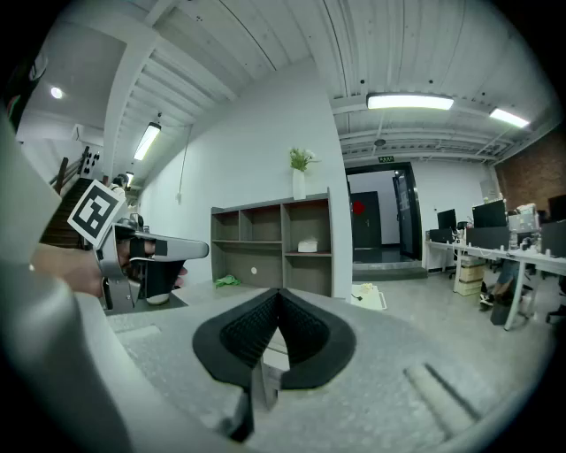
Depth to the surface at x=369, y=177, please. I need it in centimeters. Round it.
360cm

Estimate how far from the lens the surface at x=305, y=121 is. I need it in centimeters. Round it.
81cm

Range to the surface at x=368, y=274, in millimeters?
2593mm

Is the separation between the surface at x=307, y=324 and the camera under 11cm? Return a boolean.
True

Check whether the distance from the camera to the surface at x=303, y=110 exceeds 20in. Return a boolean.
True

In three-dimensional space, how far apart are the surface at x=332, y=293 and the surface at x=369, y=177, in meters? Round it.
4.31m

